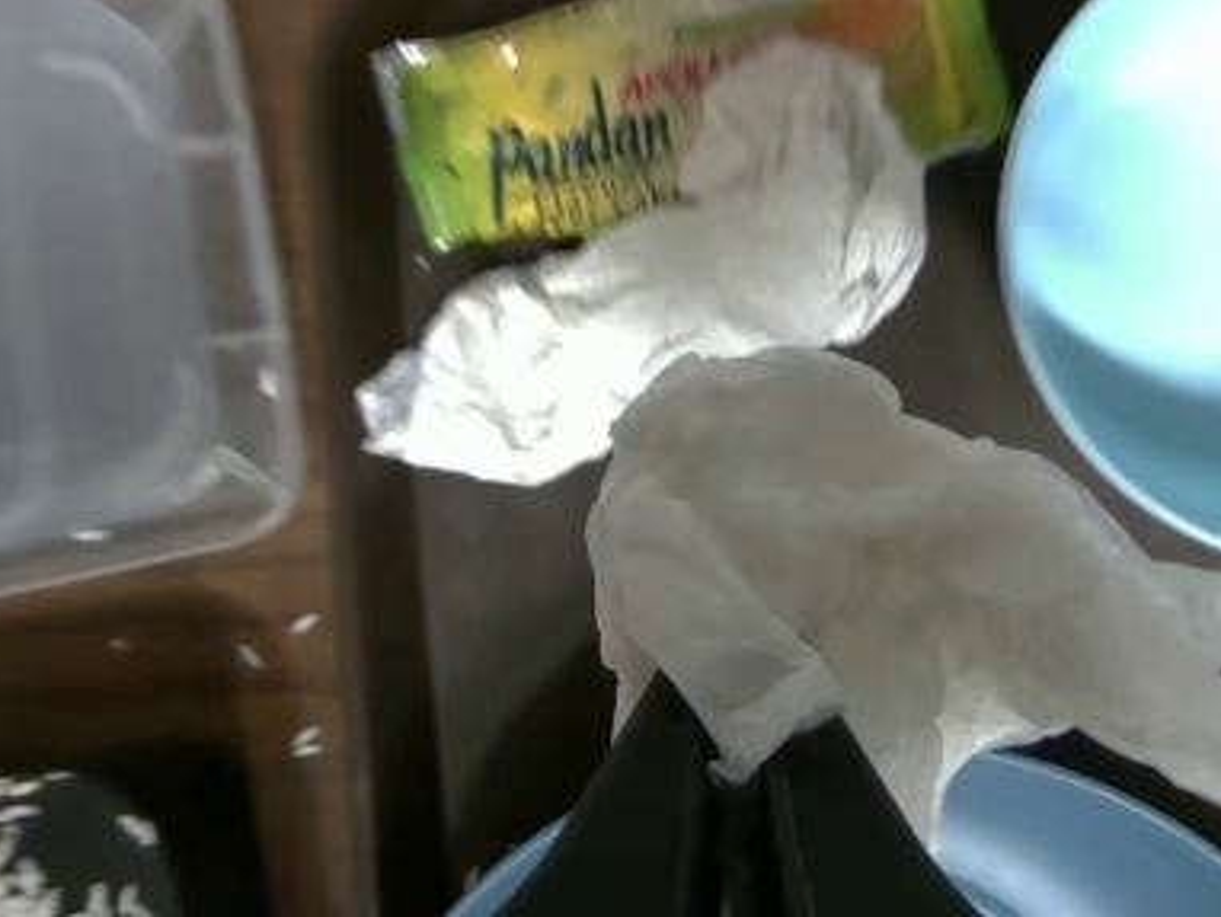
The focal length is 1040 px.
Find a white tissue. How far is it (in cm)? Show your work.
Location: (775, 263)
Edge pixels: (462, 472), (897, 122)
Span in the image = √((897 − 462)² + (472 − 122)²) = 558 px
Physical span ≈ 11.7 cm
Distance = focal length × physical span ÷ span in the image = 1040 × 11.7 ÷ 558 = 21.8 cm
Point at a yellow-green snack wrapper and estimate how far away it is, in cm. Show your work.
Location: (541, 107)
Edge pixels: (401, 158), (979, 3)
Span in the image = √((979 − 401)² + (158 − 3)²) = 598 px
Physical span ≈ 12.8 cm
Distance = focal length × physical span ÷ span in the image = 1040 × 12.8 ÷ 598 = 22.3 cm
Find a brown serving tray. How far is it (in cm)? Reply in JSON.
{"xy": [484, 682], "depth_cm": 23.4}
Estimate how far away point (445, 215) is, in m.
0.23
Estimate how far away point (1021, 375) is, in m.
0.23
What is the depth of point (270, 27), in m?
0.25
